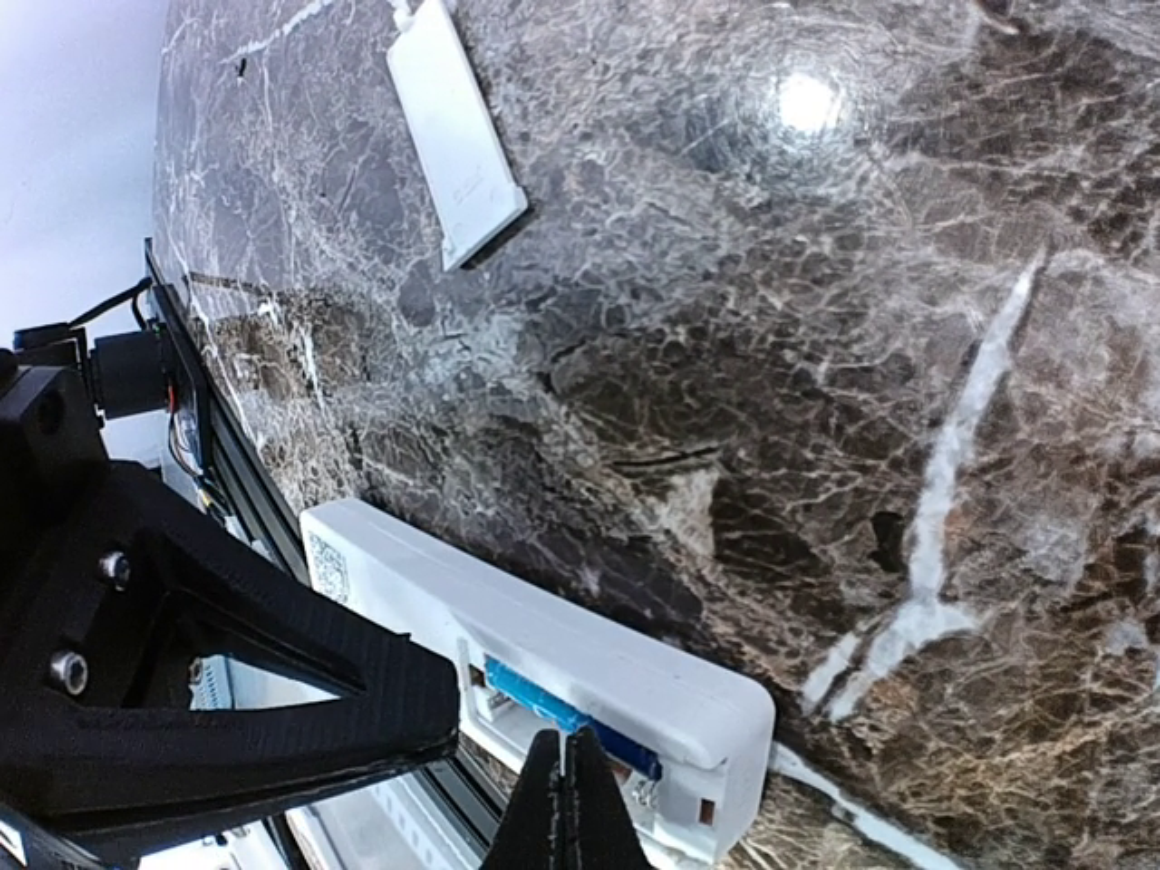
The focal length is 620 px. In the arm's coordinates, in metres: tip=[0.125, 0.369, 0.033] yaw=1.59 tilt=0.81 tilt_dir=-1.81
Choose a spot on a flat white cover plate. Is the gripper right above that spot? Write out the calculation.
Flat white cover plate: pixel (454, 131)
Spot straight below the gripper: (658, 686)
Offset right in the image ≈ -0.053 m
Offset up in the image ≈ 0.106 m
Image right, in the arm's axes = (cos(yaw), sin(yaw)) = (cos(1.59), sin(1.59)) = (-0.019, 1.000)
Image up, in the arm's axes = (-sin(yaw), cos(yaw)) = (-1.000, -0.019)
Move = offset right × image right + offset up × image up = -0.053 × (-0.019, 1.000) + 0.106 × (-1.000, -0.019) = (-0.105, -0.055) m
Goal = tip + move = (0.125, 0.369) + (-0.105, -0.055) = (0.020, 0.314) m
Distance to move = √((-0.105)² + (-0.055)²) = 0.119 m
Lined up (within 0.02 m)? 0.119 ≥ 0.02, so no
